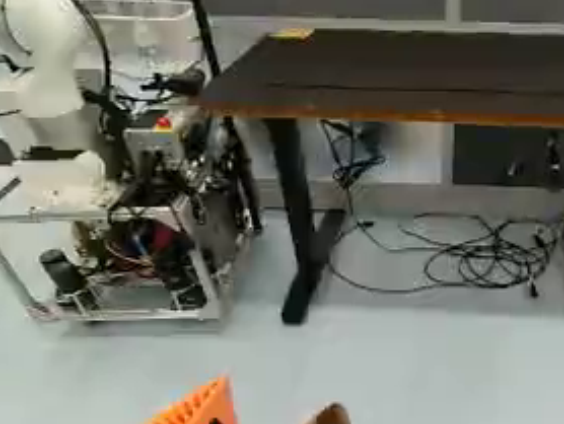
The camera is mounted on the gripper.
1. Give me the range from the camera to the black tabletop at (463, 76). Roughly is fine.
About 113 cm.
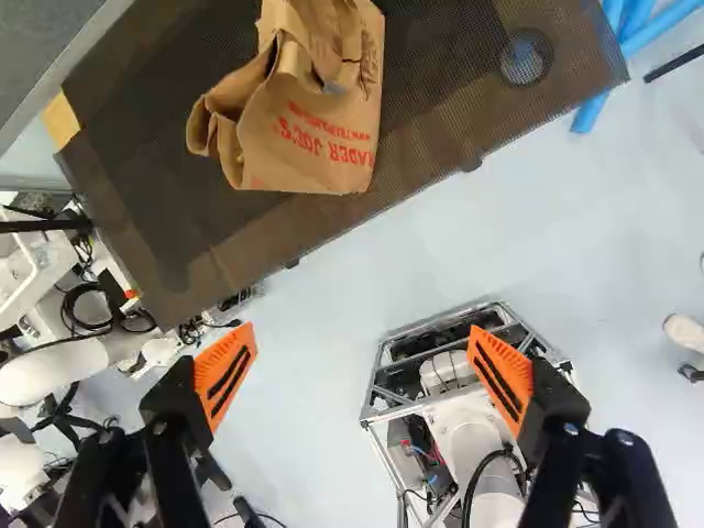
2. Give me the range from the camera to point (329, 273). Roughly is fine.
About 126 cm.
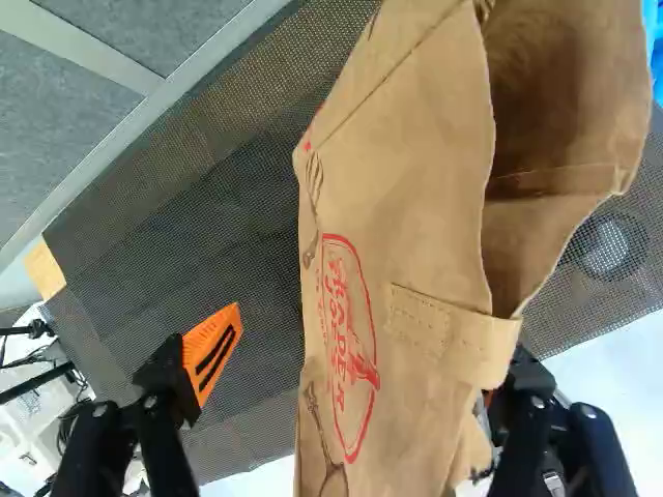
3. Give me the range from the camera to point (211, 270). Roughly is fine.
About 44 cm.
